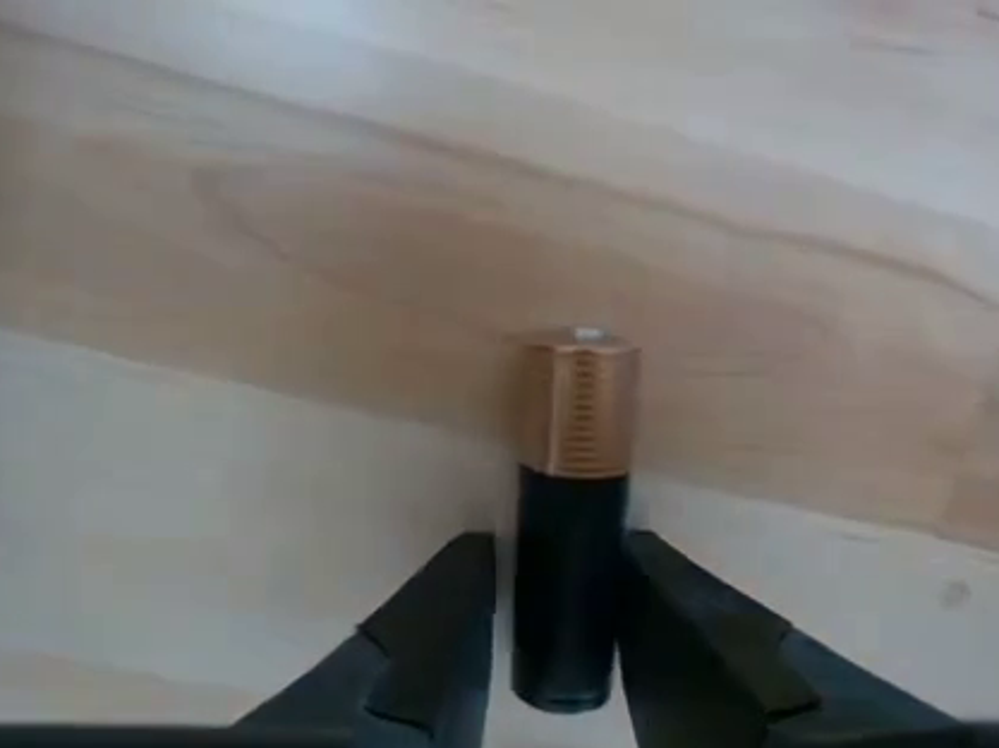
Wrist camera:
wrist-cam end effector alignment to the copper-topped battery at column 571, row 519: Right by 1 millimetre, then up by 16 millimetres
